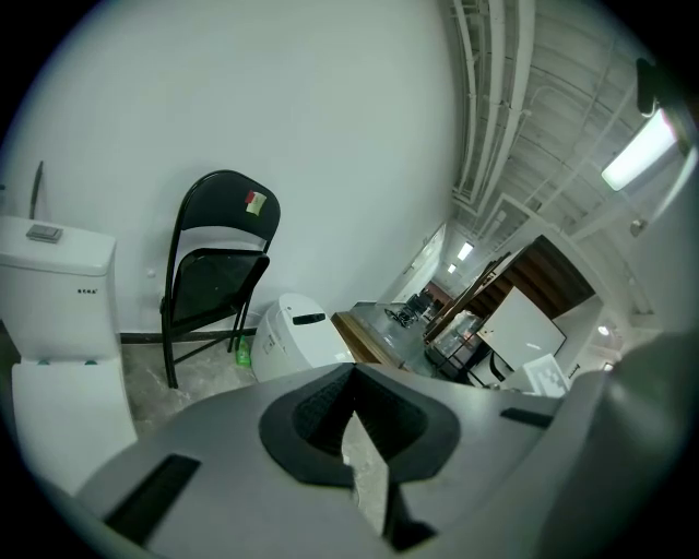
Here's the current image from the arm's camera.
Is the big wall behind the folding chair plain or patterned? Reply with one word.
Plain
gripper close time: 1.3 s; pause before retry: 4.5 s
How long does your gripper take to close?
My gripper takes 1.3 seconds to close.
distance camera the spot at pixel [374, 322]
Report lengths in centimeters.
246.0
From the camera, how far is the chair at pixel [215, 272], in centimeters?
51.5
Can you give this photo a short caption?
Indoor room seen past a gripper
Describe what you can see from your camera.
Past a grey gripper with black fingertips, I see a black folding chair against a pale wall between a white toilet and a white bin-like object, with a cluttered area of furniture off to the right.
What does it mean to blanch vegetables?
Boil briefly, then chill in ice water
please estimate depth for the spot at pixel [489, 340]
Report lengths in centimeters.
179.2
